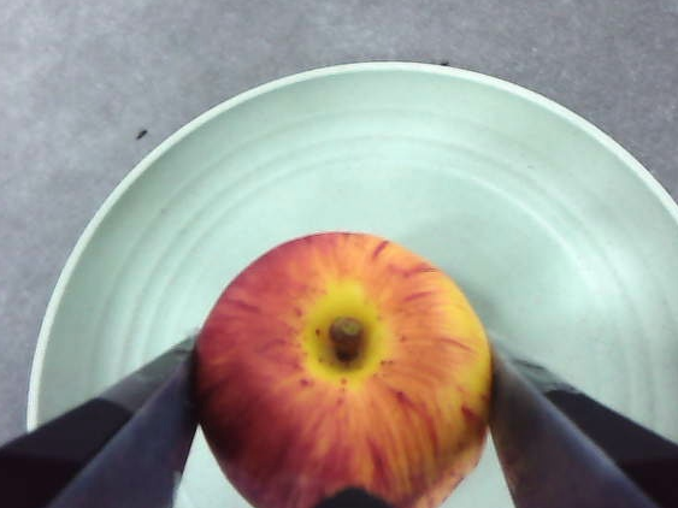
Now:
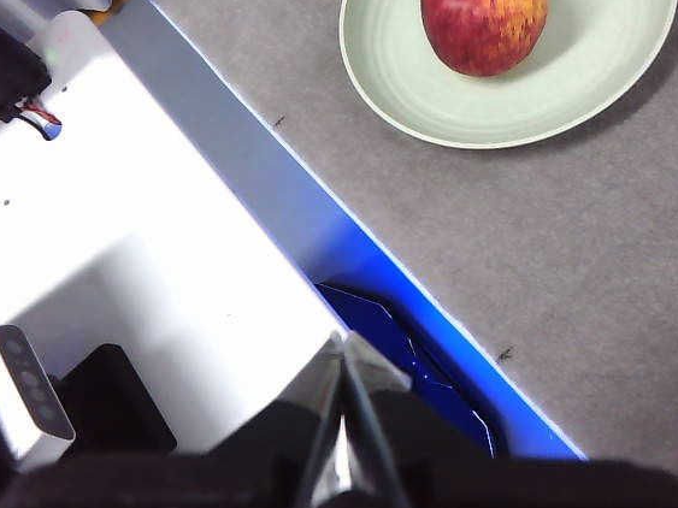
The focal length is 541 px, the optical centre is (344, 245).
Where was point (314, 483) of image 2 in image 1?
on the gripper
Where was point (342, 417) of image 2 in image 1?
on the gripper
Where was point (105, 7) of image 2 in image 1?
out of view
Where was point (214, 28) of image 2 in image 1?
out of view
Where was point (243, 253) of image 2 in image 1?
out of view
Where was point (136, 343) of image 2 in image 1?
out of view
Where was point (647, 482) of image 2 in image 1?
on the gripper
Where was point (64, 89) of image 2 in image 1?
out of view
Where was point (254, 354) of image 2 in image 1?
out of view
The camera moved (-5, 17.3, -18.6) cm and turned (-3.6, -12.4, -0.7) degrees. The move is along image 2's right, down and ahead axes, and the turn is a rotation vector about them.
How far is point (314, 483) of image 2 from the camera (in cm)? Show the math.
Match in image 1: it moves with the camera, so can't triangulate
Estimated depth ≈ 8.9 cm
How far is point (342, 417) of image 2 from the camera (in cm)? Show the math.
Match in image 1: it moves with the camera, so can't triangulate
Estimated depth ≈ 12.0 cm
